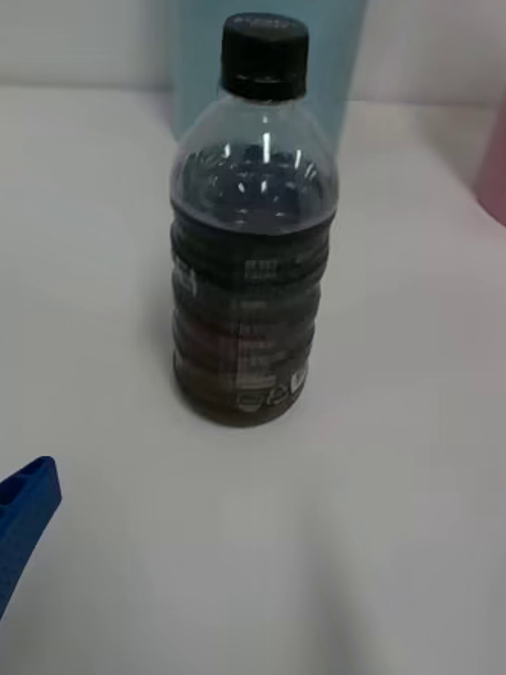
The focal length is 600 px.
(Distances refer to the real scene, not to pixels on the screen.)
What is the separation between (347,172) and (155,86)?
0.224 m

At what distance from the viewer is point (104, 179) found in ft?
1.528

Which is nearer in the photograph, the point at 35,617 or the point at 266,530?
the point at 35,617

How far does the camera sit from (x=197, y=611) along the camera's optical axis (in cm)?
23.4

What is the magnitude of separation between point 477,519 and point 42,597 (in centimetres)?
18.4

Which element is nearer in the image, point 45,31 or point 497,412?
point 497,412

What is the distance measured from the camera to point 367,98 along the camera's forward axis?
0.617 metres

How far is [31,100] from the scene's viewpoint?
1.814ft

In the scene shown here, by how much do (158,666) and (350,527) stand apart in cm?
9.4

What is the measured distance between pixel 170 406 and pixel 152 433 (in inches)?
0.76

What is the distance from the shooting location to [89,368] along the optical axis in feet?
1.062

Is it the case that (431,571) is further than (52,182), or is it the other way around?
(52,182)

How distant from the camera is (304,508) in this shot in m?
0.270

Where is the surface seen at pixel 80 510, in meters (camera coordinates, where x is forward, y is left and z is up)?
(0.262, 0.072, -0.072)

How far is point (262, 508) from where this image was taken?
26.9 cm

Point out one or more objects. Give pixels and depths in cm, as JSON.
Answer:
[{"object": "PET bottle", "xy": [251, 267], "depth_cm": 23.1}]

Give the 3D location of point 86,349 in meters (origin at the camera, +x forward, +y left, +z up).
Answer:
(0.333, 0.090, -0.006)

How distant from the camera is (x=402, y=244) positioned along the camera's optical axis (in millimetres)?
435
